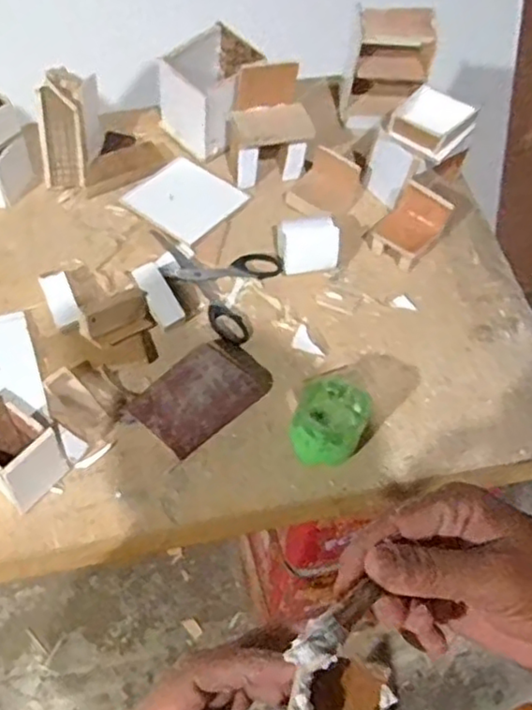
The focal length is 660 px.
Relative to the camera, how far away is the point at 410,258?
681mm

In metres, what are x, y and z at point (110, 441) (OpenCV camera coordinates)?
(-0.135, 0.076, 0.558)

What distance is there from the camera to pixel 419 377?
0.620m

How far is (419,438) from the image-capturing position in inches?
23.05

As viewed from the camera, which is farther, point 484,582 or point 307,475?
point 307,475

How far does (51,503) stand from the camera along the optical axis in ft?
1.703

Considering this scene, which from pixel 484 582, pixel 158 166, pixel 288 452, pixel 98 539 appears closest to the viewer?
pixel 484 582

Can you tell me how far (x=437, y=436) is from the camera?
59.0 centimetres

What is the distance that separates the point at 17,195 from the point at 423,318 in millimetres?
440

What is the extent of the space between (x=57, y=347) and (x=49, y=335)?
0.053 feet

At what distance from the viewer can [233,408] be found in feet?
1.862

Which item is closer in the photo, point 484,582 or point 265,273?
point 484,582

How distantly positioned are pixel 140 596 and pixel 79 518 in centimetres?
79.6

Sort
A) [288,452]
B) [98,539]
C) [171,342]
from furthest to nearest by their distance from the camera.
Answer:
[171,342] > [288,452] > [98,539]

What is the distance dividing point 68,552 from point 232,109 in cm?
49.0

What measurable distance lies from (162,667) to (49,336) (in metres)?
0.815

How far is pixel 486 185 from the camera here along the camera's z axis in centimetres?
136.7

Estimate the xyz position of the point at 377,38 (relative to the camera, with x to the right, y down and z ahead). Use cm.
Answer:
(11.4, -32.9, 74.4)

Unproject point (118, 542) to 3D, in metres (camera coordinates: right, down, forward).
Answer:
(-0.119, 0.152, 0.511)

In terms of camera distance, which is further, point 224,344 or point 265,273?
point 265,273

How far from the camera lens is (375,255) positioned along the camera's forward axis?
27.48 inches

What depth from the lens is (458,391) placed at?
2.021ft

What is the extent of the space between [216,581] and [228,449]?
2.619 feet
